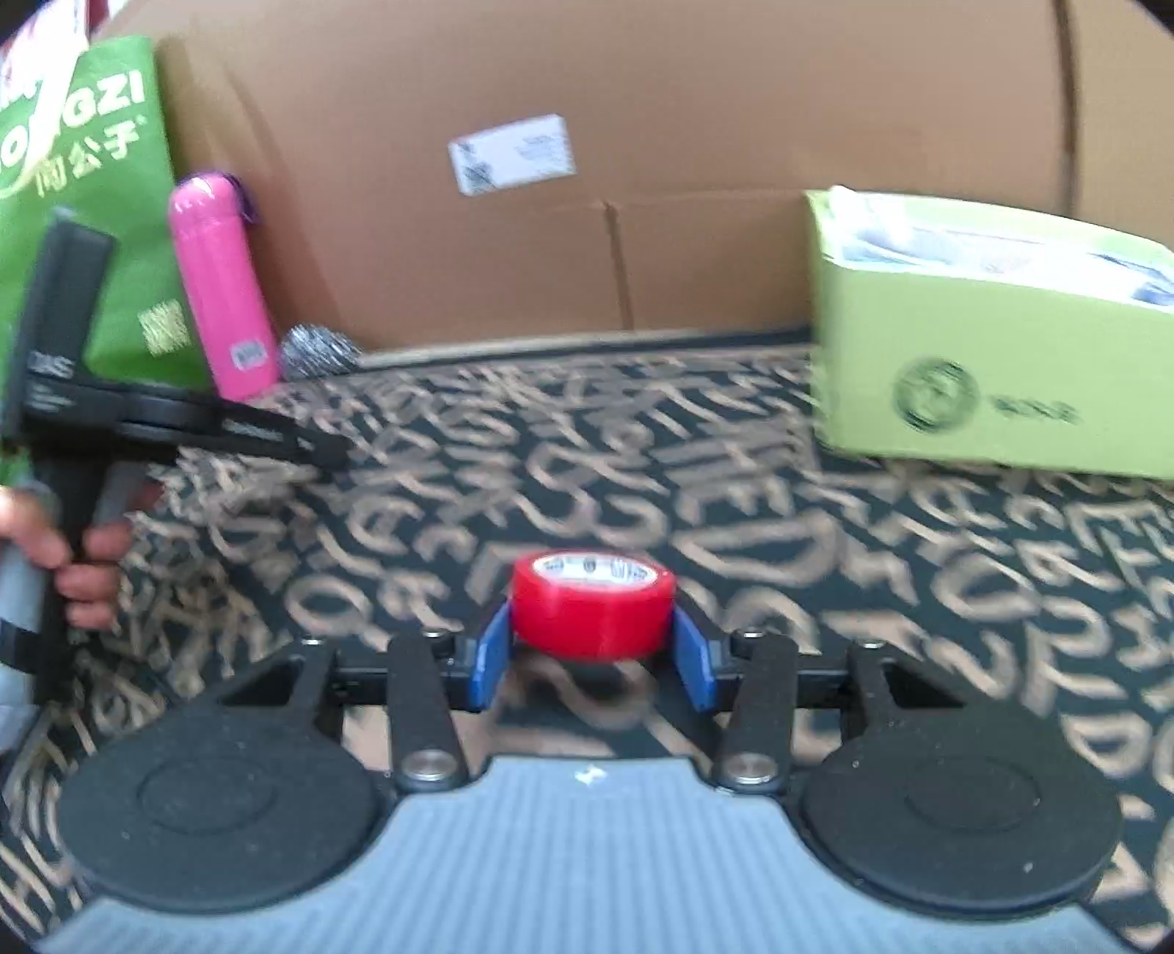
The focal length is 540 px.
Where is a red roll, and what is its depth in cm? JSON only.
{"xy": [577, 604], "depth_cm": 11.6}
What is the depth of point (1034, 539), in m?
0.173
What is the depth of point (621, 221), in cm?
34.8
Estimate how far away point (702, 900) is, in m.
0.036
